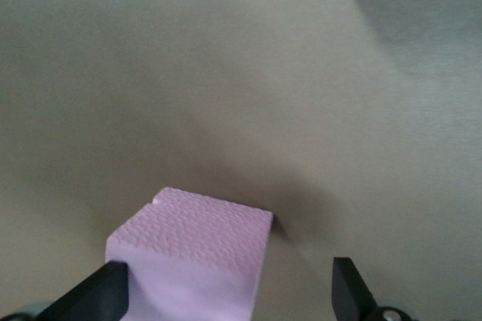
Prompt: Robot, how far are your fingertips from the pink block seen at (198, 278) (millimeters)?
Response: 36 millimeters.

